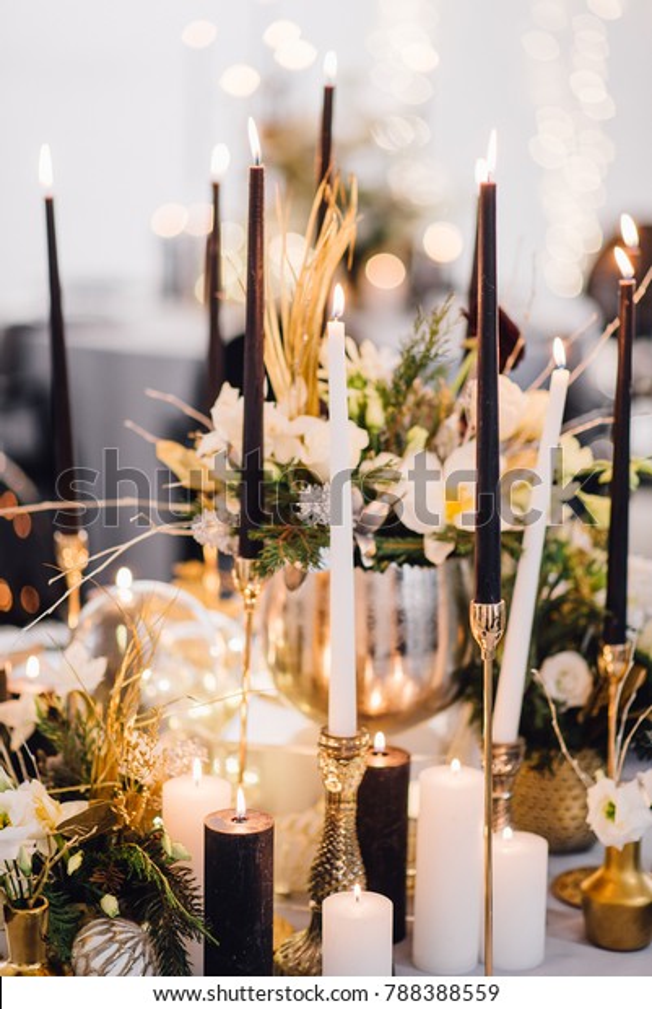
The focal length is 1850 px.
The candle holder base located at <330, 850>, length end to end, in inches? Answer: 5.9 inches
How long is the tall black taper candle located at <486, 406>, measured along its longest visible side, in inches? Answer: 10.4 inches
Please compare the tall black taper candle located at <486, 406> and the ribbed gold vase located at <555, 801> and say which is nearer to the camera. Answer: the tall black taper candle
